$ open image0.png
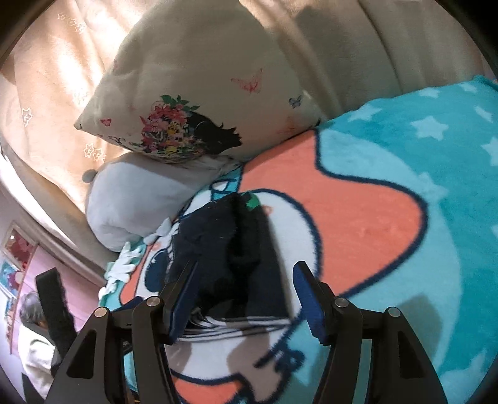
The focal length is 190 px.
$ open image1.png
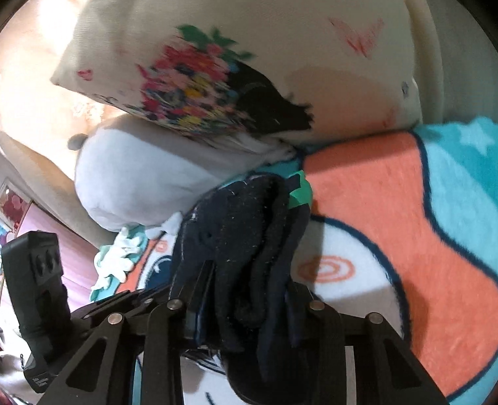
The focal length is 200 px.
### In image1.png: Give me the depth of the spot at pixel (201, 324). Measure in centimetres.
6.9 centimetres or so.

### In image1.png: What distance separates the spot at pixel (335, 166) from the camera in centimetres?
Maybe 18.8 centimetres.

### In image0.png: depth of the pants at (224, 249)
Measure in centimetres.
Roughly 15.5 centimetres from the viewpoint.

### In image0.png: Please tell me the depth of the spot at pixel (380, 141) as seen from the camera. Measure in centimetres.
17.6 centimetres or so.

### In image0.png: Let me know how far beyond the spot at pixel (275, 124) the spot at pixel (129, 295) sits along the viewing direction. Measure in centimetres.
The spot at pixel (129, 295) is 4.7 centimetres farther back.

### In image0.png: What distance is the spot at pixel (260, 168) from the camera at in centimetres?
Looks like 28.4 centimetres.

